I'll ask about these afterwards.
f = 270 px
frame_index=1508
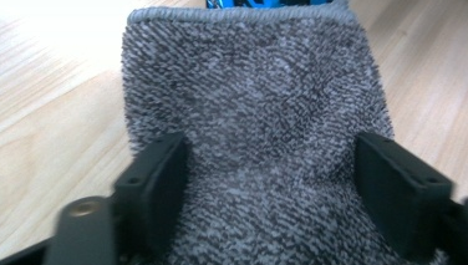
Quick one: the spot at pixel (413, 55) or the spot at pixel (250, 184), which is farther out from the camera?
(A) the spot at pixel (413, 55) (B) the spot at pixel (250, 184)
A
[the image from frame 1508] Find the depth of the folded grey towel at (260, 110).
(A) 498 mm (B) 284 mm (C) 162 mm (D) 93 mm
D
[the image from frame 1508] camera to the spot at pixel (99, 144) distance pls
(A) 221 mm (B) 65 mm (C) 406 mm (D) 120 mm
D
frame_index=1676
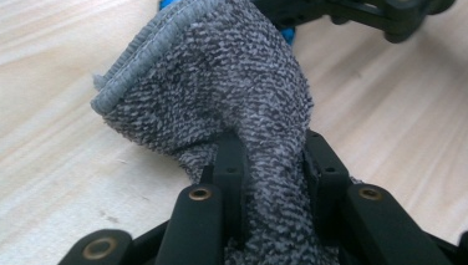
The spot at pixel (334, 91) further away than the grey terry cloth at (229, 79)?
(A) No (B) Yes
B
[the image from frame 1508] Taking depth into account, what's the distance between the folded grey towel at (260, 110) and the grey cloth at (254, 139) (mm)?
10 mm
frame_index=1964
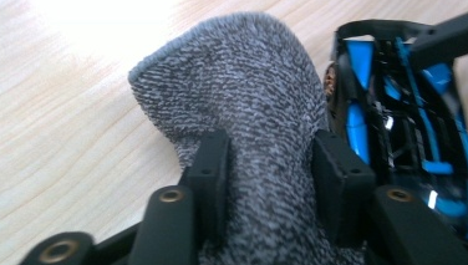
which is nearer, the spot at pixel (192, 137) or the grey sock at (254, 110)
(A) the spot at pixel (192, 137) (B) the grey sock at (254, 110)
B
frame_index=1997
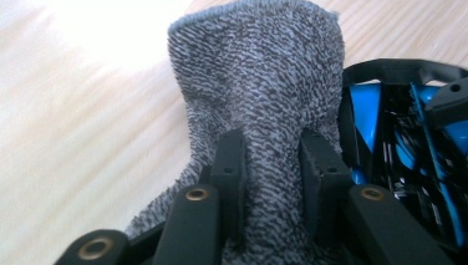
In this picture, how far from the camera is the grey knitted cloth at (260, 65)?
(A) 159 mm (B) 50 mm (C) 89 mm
C
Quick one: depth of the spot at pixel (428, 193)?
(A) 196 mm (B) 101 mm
B
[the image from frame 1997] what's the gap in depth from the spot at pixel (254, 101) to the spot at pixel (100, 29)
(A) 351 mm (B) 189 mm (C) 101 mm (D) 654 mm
C
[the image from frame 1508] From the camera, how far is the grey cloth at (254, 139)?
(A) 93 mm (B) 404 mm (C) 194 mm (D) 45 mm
A
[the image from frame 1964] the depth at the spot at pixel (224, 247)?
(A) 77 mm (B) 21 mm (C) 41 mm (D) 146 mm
A
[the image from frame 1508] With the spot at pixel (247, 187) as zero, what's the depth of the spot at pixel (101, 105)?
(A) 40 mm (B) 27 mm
A
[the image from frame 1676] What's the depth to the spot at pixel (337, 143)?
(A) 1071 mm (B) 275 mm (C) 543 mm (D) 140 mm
D
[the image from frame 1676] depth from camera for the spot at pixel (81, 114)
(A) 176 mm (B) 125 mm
B
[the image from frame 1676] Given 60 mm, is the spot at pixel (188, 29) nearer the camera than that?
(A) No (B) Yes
A
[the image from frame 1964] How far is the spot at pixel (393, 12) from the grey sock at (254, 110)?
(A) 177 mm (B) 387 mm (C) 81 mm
A
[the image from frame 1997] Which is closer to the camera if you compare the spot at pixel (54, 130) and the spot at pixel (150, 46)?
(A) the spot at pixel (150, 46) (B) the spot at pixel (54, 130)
B
